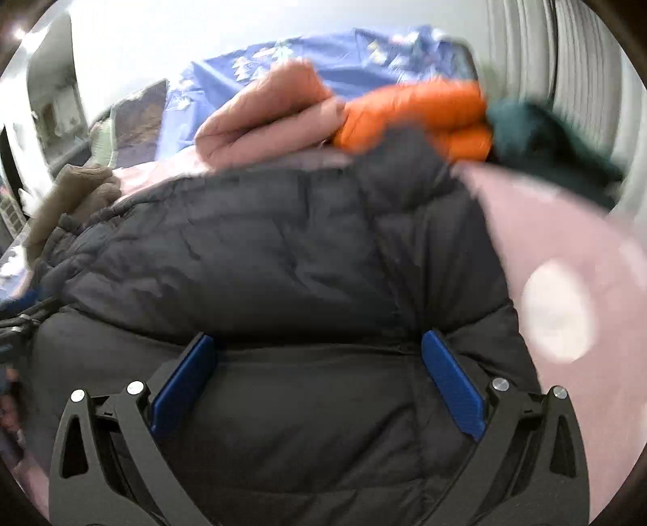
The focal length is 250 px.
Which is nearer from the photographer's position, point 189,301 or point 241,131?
point 189,301

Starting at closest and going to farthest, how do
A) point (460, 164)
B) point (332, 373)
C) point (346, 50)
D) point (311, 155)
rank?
point (332, 373) < point (460, 164) < point (311, 155) < point (346, 50)

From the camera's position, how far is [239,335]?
10.5 cm

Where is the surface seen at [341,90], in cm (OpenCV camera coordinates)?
(8.4, -69.8, 82.9)

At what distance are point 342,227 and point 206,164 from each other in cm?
29.7

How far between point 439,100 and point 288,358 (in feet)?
1.09

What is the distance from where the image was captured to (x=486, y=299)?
3.79 inches

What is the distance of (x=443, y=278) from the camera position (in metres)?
0.10

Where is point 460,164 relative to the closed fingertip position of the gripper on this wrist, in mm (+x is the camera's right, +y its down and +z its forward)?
(168, -157, 120)

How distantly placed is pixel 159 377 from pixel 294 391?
0.05m

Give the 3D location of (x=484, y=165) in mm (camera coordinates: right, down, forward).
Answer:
(203, -122, 242)

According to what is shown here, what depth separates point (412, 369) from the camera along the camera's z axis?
0.09m

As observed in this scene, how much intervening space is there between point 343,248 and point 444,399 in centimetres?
8.0

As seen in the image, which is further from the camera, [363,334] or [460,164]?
[460,164]

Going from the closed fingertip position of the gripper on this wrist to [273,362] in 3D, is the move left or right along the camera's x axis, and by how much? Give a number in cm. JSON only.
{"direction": "left", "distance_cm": 2.1}

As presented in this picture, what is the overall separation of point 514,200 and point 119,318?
31.2 cm

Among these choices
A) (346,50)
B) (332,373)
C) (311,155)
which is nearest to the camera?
(332,373)

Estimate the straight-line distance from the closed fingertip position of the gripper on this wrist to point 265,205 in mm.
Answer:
77

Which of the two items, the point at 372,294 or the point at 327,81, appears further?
the point at 327,81

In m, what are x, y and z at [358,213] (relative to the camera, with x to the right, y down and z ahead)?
(0.020, -0.026, 0.128)

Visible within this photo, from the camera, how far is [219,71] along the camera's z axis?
2.680ft

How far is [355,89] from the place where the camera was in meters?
0.82

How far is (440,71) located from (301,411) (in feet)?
3.99

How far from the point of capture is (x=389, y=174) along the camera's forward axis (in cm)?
13.0

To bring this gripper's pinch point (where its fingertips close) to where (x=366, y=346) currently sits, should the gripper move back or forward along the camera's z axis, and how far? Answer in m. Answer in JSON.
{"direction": "back", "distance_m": 0.024}

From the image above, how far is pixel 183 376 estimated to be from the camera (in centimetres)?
7.5

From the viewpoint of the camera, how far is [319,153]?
0.30 meters
